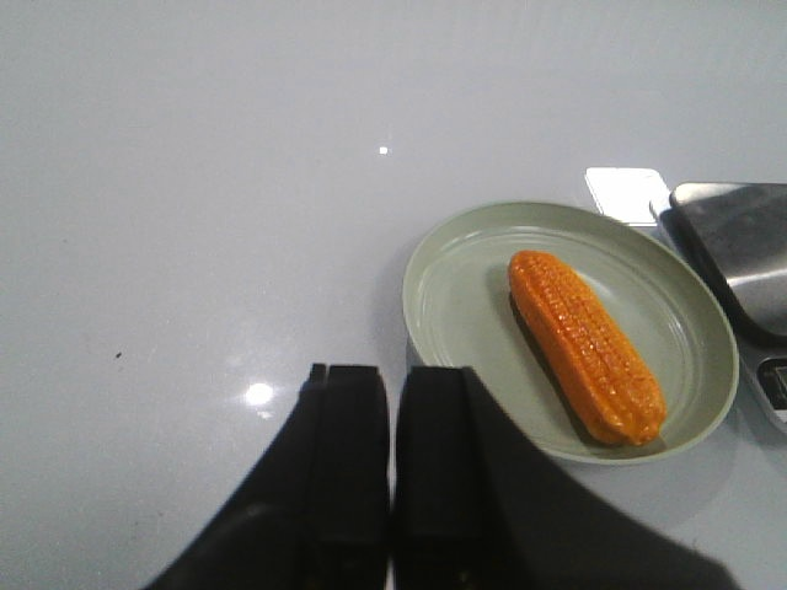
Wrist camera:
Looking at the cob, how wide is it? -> Maybe 43 mm.
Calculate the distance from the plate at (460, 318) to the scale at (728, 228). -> Approximately 198 mm.
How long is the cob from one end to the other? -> 132 mm.
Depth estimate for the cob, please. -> Looks like 312 mm.
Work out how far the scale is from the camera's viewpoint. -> 412 mm from the camera.
